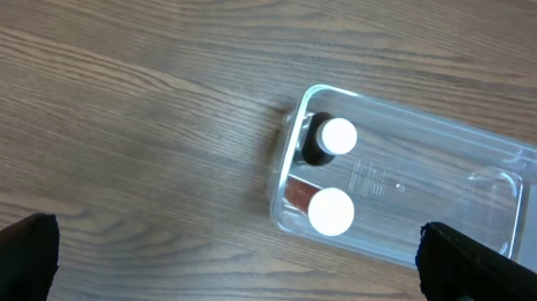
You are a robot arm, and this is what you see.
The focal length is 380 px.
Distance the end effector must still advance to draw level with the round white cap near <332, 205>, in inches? 6 in.
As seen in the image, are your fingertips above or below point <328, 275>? Above.
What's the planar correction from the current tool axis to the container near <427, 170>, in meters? Right: 0.22 m, down: 0.19 m.
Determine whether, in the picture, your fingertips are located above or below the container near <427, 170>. Below.
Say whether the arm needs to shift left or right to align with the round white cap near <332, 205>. Right.
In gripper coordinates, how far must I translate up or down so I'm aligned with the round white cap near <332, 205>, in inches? Down: 5 in.
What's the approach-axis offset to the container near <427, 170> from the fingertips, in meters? 0.29 m.
